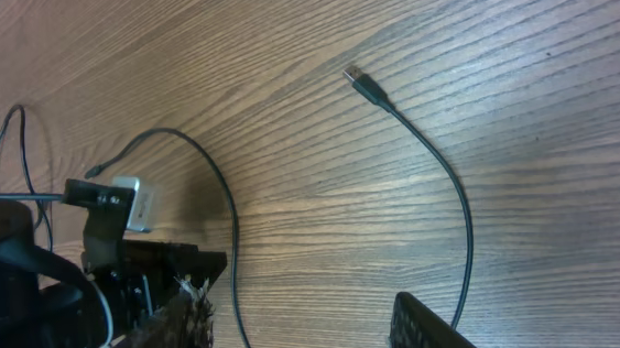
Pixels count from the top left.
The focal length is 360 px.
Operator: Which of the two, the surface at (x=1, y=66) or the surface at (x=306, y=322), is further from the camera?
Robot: The surface at (x=1, y=66)
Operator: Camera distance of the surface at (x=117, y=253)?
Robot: 27.1 cm
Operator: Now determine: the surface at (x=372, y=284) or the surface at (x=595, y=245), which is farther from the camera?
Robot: The surface at (x=372, y=284)
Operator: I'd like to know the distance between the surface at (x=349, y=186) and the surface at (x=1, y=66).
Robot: 59.4 cm
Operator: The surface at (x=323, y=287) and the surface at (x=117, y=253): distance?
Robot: 18.1 cm
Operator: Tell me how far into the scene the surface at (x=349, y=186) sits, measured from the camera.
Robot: 31.3 cm
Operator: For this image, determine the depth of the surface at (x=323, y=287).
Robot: 33.9 cm
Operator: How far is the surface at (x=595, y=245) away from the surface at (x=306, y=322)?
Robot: 24.6 cm
